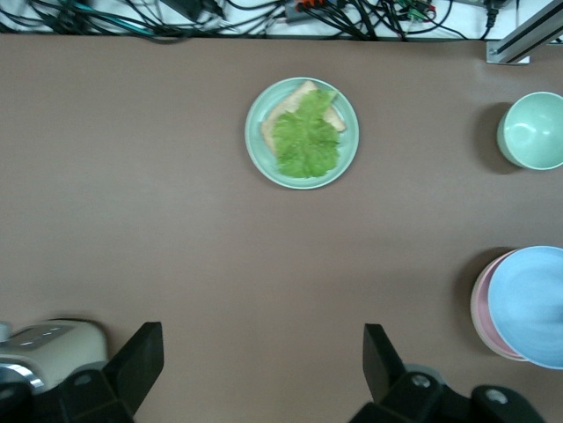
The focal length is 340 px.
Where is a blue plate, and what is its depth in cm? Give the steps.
Location: (526, 282)
Opposite edges: (525, 248), (525, 358)
Apparent size = 358 - 248 = 110 px
True size: about 18.5 cm
Depth = focal length * true size / apparent size = 340 * 18.5 / 110 = 57.2 cm
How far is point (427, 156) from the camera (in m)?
0.63
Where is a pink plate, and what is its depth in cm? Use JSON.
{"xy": [481, 319], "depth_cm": 59.6}
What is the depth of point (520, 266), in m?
0.60
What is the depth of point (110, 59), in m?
0.62
